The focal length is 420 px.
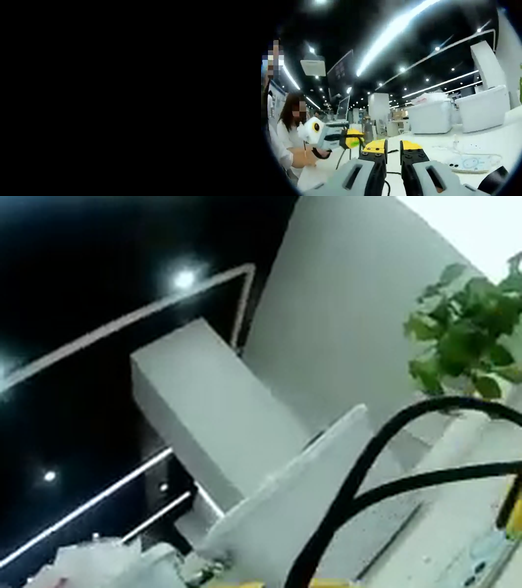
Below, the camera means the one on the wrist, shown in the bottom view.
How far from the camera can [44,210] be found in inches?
79.33

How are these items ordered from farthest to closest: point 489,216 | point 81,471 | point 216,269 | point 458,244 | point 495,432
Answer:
point 81,471, point 216,269, point 458,244, point 489,216, point 495,432

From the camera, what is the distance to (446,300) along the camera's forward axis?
87.3cm

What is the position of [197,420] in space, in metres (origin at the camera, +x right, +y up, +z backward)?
(-0.476, -0.212, -3.067)

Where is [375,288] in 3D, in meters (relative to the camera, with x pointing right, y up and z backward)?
(0.883, 0.796, -3.050)

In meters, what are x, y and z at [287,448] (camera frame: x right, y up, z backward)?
(0.198, -0.422, -3.105)

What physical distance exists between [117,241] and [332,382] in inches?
94.62

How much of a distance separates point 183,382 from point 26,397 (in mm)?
1399

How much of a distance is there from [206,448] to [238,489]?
1.235 feet

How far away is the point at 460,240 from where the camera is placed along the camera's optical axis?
2294 millimetres

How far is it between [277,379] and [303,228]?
1.906 metres

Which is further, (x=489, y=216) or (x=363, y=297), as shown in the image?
(x=363, y=297)

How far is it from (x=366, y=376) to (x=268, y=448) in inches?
45.80

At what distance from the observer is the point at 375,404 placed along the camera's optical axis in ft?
11.976

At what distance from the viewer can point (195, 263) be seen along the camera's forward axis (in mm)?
3258

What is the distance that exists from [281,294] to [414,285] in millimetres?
1540

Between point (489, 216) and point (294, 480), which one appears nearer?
point (294, 480)

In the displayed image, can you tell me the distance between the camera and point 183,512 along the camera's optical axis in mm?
5357

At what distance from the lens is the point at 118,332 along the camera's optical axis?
3389 mm

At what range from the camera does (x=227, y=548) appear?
0.689 metres

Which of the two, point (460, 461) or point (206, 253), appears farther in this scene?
point (206, 253)

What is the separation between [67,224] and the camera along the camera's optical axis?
2204 millimetres

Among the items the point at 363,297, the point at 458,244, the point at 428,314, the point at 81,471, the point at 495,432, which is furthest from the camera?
the point at 81,471
